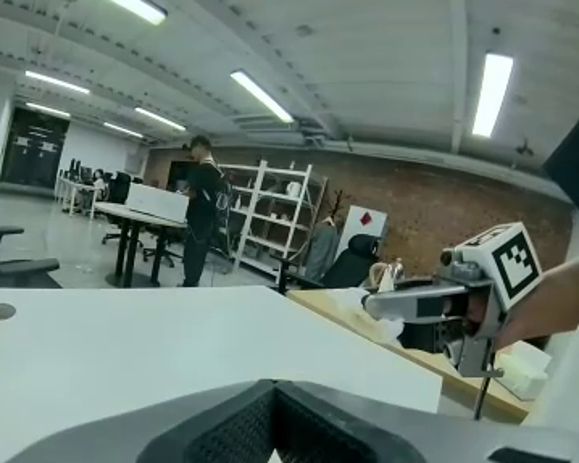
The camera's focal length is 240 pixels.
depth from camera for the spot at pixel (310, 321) 0.6 metres
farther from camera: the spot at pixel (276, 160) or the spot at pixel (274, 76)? The spot at pixel (276, 160)
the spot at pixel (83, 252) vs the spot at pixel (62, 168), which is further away The spot at pixel (62, 168)
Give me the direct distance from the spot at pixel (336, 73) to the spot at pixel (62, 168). 6.1 metres
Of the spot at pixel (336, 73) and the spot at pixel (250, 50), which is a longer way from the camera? The spot at pixel (336, 73)
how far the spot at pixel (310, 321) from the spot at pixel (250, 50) 2.8 metres
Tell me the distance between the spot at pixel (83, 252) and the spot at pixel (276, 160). 3.9 metres
